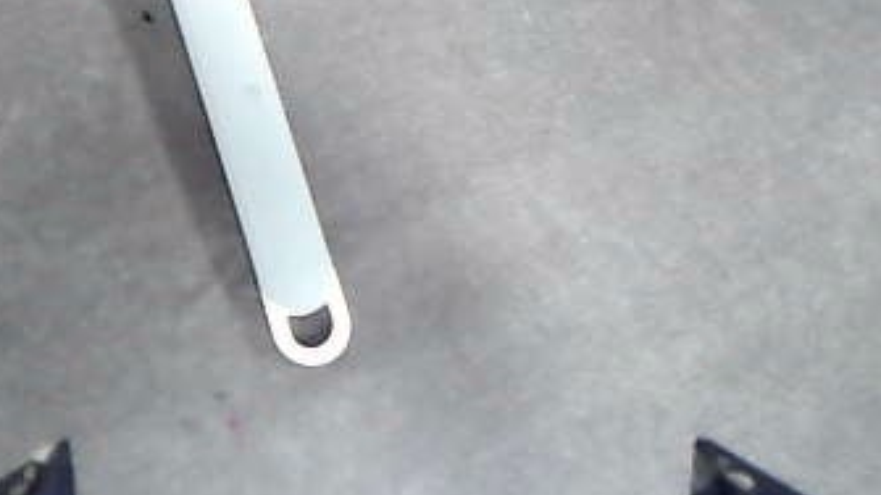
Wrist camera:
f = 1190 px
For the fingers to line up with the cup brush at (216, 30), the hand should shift 1.6 in to the left.
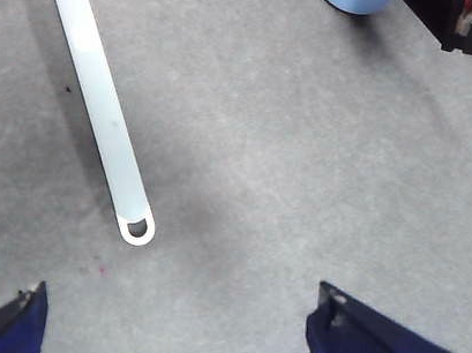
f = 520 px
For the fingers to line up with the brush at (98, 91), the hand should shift 1.9 in to the left.
